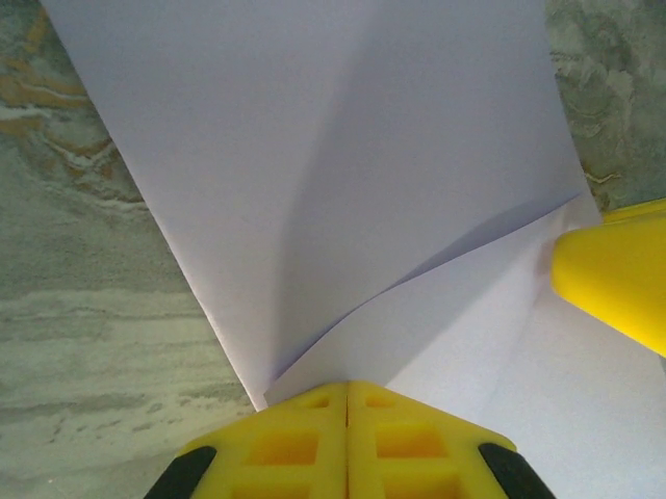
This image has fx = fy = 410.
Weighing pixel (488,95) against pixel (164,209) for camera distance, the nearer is pixel (164,209).
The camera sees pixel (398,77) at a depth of 8.3 cm.
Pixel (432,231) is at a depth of 9.5 cm.
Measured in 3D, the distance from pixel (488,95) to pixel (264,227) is 6.1 cm.
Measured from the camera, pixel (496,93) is 9.5 cm away.
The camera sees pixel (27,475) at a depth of 6.9 cm.
